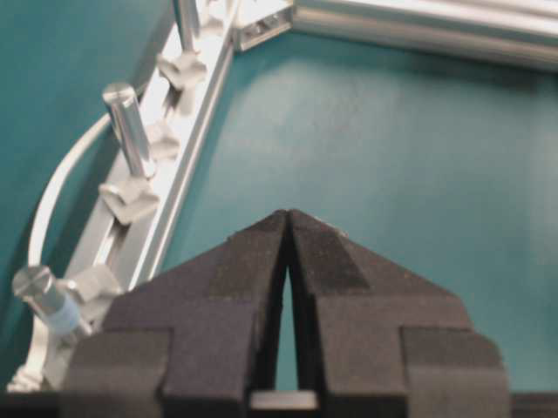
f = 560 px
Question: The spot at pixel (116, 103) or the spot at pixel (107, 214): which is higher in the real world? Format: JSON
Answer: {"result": "spot at pixel (116, 103)"}

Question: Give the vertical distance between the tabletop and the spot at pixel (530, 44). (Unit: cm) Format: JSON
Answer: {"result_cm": 1.7}

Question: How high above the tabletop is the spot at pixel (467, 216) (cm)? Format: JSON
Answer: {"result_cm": 0.0}

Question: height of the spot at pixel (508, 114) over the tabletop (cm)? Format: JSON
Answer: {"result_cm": 0.0}

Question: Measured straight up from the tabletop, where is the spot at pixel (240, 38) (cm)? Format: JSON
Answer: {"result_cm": 1.5}

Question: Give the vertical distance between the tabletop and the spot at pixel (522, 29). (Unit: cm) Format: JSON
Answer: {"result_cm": 2.6}

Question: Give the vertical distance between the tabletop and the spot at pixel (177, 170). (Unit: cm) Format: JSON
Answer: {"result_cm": 2.8}

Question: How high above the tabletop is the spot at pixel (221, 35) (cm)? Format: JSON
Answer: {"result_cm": 3.1}

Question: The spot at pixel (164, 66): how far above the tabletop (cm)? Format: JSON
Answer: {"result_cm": 3.5}

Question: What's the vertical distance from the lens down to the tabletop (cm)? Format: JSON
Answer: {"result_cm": 24.4}

